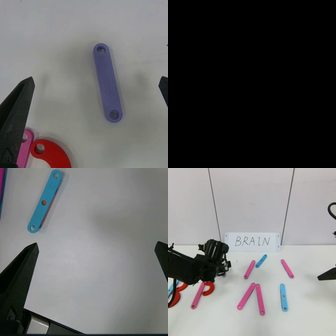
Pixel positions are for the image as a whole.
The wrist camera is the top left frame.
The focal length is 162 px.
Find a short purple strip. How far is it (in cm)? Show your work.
Location: (107, 82)
Endpoints: (100, 43), (115, 122)
Apparent size = √((115 - 100)² + (122 - 43)²) = 80 px
Real size ≈ 8.8 cm
Depth = focal length · real size / apparent size = 162 · 8.8 / 80 = 17.8 cm
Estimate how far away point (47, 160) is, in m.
0.16
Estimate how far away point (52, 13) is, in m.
0.19
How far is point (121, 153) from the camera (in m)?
0.17
